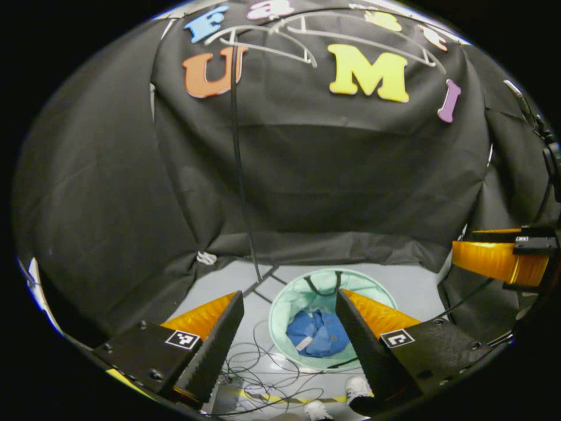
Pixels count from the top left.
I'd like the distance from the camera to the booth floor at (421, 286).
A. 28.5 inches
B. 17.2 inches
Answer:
A. 28.5 inches
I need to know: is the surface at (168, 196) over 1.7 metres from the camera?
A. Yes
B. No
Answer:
B. No
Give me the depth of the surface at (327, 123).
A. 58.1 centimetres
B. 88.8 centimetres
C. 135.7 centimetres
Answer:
A. 58.1 centimetres
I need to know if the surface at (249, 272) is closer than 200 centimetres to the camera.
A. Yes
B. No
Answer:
A. Yes
